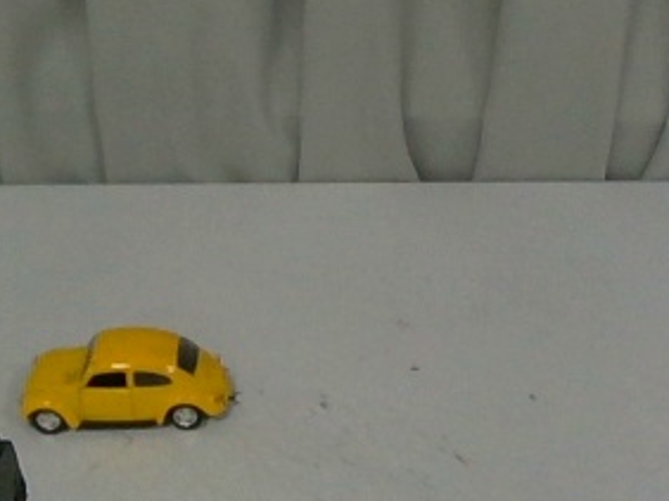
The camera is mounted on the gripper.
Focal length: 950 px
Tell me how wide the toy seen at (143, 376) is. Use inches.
2 in.

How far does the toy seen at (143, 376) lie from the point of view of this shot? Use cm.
45 cm.

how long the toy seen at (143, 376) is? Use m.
0.10 m.

